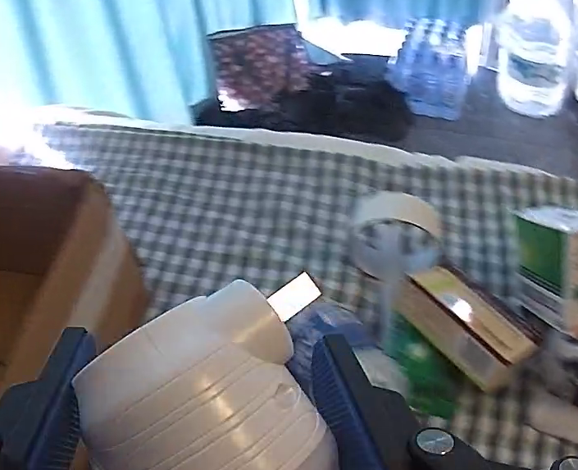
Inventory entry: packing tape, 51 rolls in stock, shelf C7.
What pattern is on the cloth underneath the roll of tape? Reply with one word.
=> Checkered
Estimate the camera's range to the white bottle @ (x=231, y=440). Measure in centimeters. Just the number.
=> 8.5
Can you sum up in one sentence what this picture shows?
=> A gripper holds a whitish ribbed container above a checkered cloth with a roll of tape, a small box and a green and white can on it, while clear bottles and a light blue curtain appear in the background.
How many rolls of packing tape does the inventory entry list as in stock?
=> 51 rolls
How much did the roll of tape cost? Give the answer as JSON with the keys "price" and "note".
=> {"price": null, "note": "The price can't be told from the photo."}
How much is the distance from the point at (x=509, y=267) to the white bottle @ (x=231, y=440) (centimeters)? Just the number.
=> 39.0
